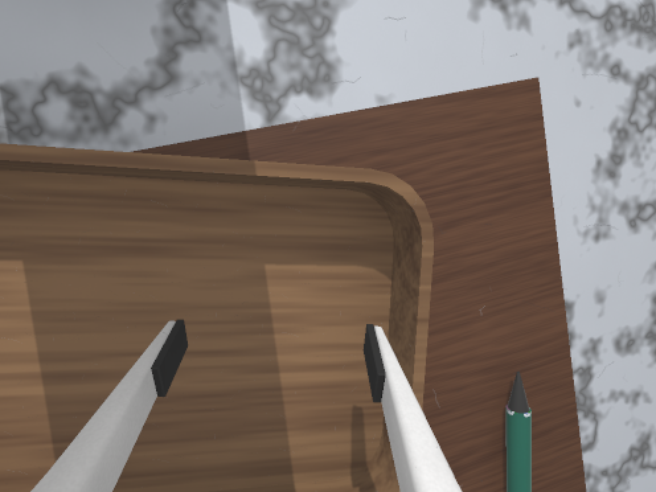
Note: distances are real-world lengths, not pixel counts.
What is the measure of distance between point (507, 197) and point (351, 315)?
0.092 metres

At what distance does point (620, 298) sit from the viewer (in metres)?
0.199

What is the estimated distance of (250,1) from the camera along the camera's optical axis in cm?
14.6

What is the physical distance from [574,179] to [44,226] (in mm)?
230

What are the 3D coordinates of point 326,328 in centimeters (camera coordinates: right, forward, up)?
(-0.2, 15.7, -3.6)

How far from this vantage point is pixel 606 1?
0.186 meters

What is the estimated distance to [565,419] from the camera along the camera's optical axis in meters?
0.195

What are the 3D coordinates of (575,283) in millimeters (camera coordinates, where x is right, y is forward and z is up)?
(122, 192, -20)

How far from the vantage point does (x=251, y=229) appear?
0.147 meters

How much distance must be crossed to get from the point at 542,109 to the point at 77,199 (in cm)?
20.2

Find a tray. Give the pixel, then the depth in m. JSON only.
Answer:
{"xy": [82, 300], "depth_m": 0.132}

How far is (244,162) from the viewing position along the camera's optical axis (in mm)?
121

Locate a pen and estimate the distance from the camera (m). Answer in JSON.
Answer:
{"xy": [519, 471], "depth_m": 0.178}

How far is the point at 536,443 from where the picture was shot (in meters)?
0.191

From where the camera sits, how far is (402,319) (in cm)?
15.1

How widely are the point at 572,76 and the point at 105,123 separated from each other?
0.204 meters
